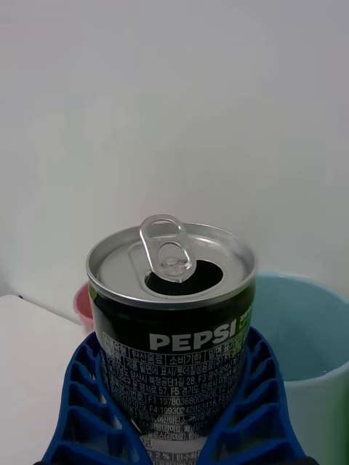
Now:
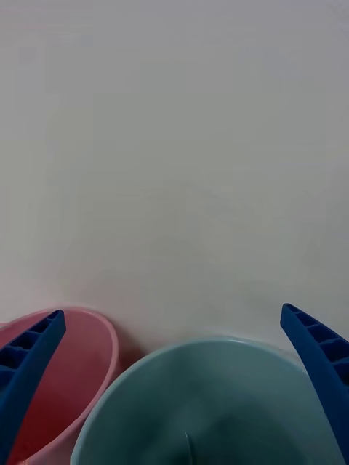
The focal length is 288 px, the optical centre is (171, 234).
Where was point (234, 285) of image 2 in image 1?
[283, 236]
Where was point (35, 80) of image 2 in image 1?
[164, 105]
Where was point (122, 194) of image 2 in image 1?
[212, 175]
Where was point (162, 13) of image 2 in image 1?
[247, 68]
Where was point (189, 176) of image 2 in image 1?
[257, 163]
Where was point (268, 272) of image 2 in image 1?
[307, 226]
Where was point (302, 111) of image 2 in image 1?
[329, 121]
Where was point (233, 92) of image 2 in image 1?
[287, 111]
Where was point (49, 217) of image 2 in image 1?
[160, 192]
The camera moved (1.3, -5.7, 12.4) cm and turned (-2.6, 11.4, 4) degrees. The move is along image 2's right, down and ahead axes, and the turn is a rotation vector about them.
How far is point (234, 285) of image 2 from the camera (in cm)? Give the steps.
Match in image 1: (283, 236)
Lens distortion: small
Without the rotation = (283, 236) rotated by (2.6, -11.4, -4) degrees = (221, 218)
Disparity in y = 218 - 285 = -67 px
Pixels from centre = 218 - 234 = -16 px
Depth = (focal length * move down - pixels from centre * move ahead) / disparity = (288 * (-5.7) - (-16) * 12.4) / (-67) = (-1641.6 - (-198.4)) / (-67) = -1443.2 / (-67) = 21.5 cm
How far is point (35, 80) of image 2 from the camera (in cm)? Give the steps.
Match in image 1: (164, 105)
Lens distortion: too large to triangulate
Depth ≈ 20.8 cm
